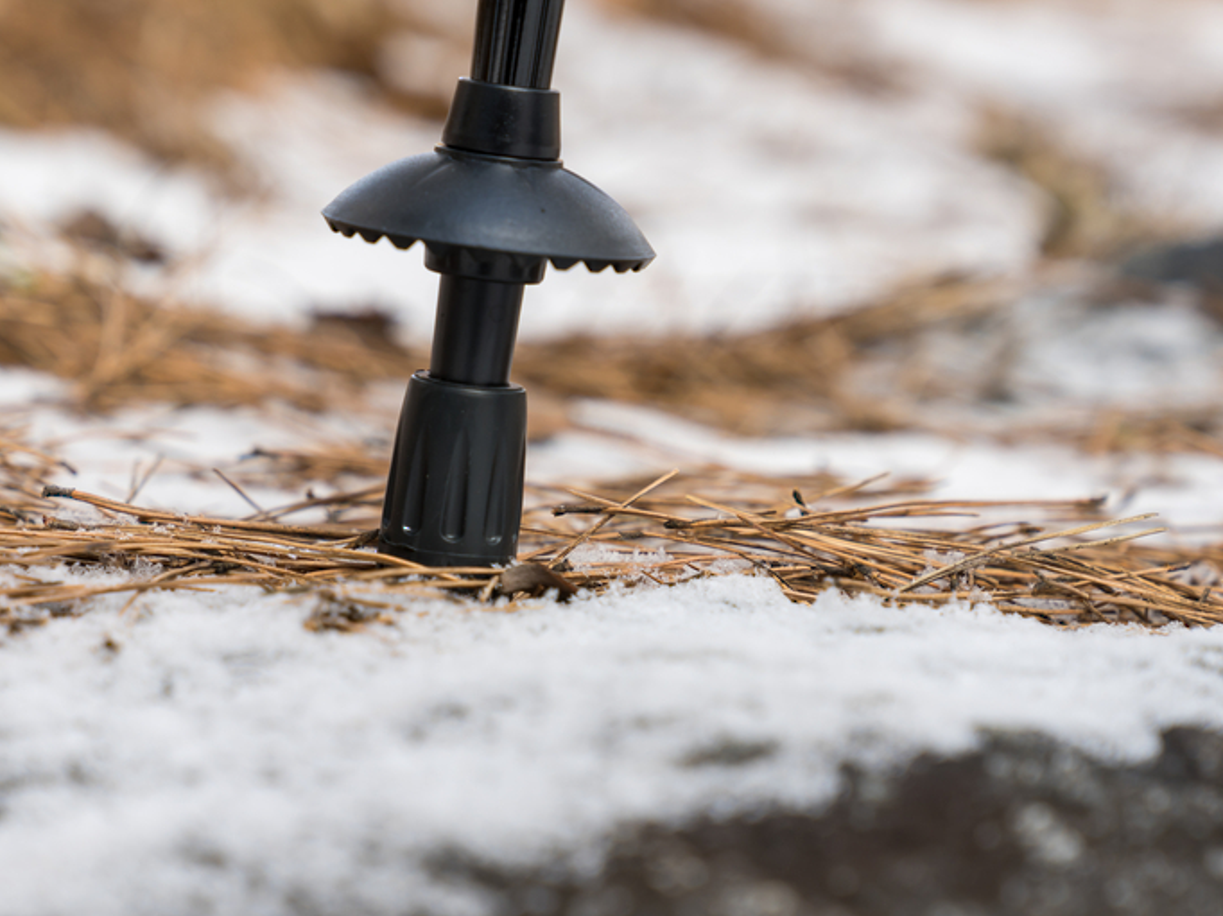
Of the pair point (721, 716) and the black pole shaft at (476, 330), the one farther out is the black pole shaft at (476, 330).
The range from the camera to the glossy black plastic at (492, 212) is 26 cm.
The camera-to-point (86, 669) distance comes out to 24 cm.
